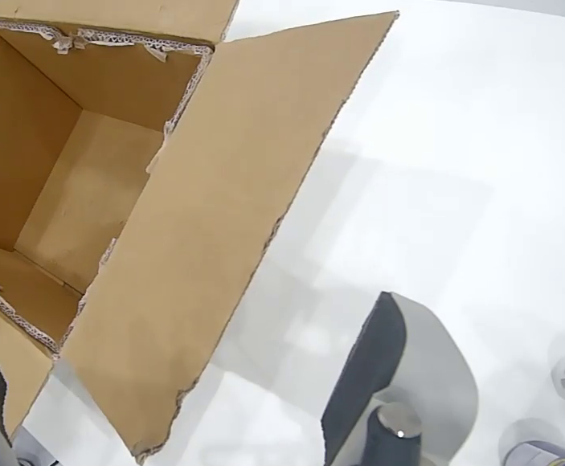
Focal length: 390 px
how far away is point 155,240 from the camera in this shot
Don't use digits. Twenty-three centimetres
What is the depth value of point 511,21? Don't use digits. Thirty-nine centimetres
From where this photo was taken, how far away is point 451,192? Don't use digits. Thirty-six centimetres
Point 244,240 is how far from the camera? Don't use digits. Twenty centimetres
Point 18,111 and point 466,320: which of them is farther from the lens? Point 18,111
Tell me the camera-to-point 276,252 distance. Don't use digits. Thirty-eight centimetres
